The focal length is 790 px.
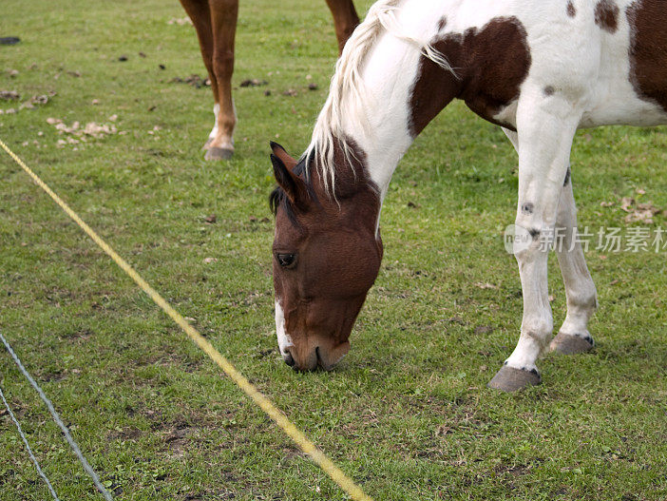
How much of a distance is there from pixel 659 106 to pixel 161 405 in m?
2.66

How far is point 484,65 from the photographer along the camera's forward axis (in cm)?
336

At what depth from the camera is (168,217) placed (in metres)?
6.01

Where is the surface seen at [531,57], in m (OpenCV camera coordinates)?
(0.83, -0.81, 3.28)

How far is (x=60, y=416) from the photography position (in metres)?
3.48

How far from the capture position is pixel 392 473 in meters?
3.08

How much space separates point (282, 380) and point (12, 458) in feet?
4.04

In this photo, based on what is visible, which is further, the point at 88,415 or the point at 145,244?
the point at 145,244

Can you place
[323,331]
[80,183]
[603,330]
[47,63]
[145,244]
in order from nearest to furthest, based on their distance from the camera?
[323,331] < [603,330] < [145,244] < [80,183] < [47,63]

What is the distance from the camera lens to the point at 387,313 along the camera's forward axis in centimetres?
455

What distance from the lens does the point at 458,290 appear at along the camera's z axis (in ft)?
16.0

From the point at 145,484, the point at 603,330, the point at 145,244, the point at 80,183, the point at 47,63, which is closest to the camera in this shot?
the point at 145,484

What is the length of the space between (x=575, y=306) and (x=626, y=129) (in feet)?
13.5

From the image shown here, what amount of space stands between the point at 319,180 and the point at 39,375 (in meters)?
1.72

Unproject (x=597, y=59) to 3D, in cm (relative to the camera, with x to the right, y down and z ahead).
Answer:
(113, -82, 336)

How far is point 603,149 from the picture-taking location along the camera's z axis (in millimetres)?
7210

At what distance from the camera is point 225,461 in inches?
126

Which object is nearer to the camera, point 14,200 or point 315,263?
point 315,263

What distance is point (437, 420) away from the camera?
11.3ft

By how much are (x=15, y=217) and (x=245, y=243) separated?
1.81 metres

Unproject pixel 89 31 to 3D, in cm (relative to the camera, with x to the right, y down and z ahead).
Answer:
(-380, -341, 1220)

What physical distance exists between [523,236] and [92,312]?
2506mm

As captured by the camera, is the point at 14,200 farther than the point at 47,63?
No
